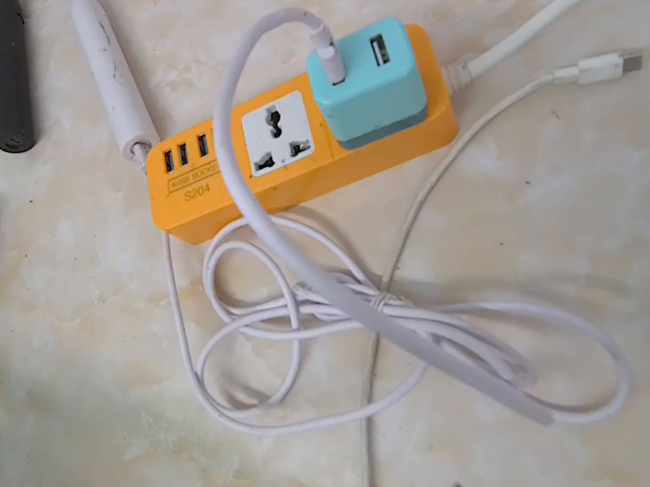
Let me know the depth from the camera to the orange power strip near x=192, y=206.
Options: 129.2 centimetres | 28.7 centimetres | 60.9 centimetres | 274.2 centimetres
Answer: 28.7 centimetres
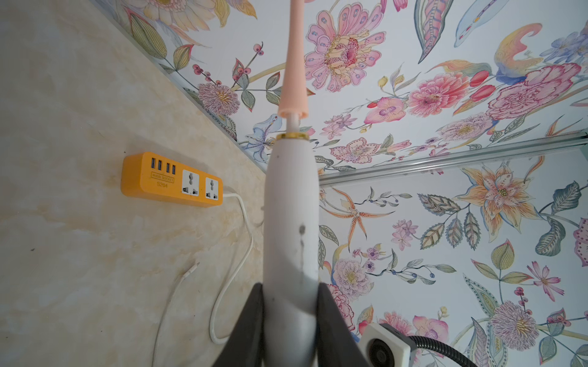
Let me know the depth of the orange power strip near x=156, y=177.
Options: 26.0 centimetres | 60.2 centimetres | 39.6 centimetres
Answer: 26.0 centimetres
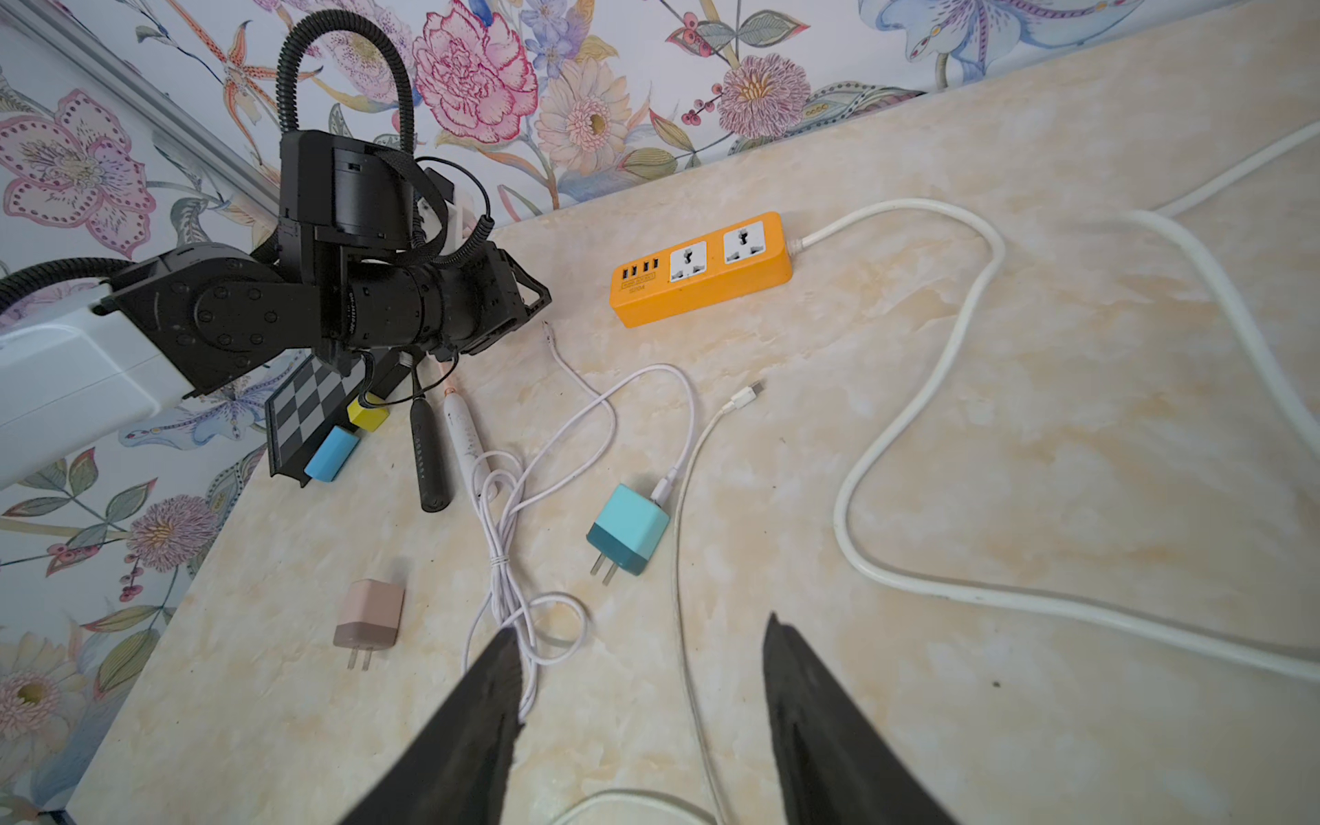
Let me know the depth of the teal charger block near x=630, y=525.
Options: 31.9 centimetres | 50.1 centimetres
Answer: 31.9 centimetres
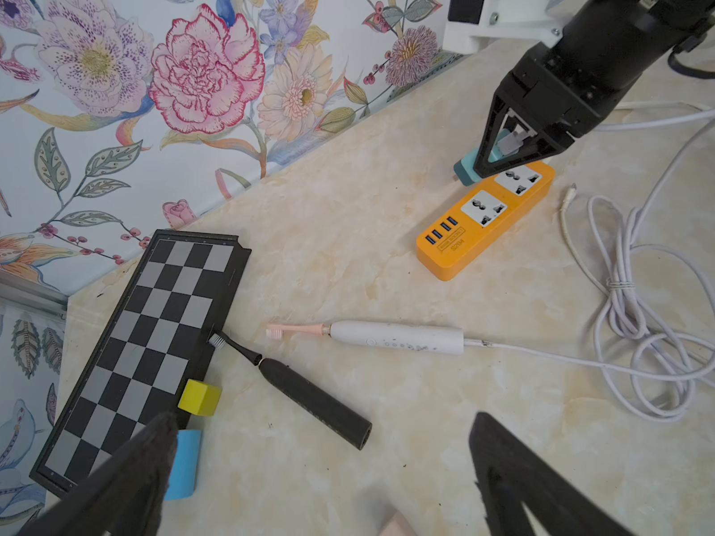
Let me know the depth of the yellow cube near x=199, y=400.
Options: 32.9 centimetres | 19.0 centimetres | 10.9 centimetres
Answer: 32.9 centimetres
